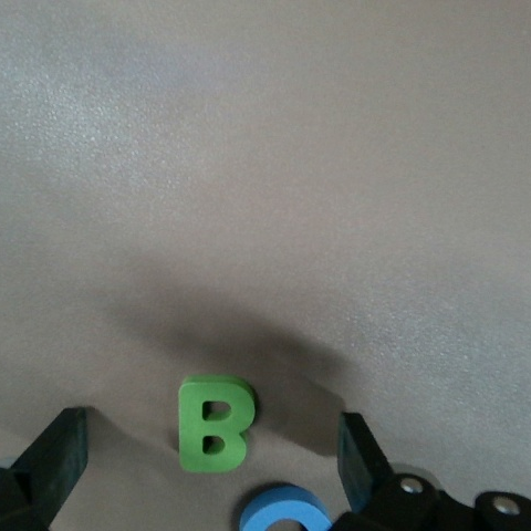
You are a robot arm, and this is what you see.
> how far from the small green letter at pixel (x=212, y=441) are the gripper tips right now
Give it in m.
0.019 metres in a straight line.
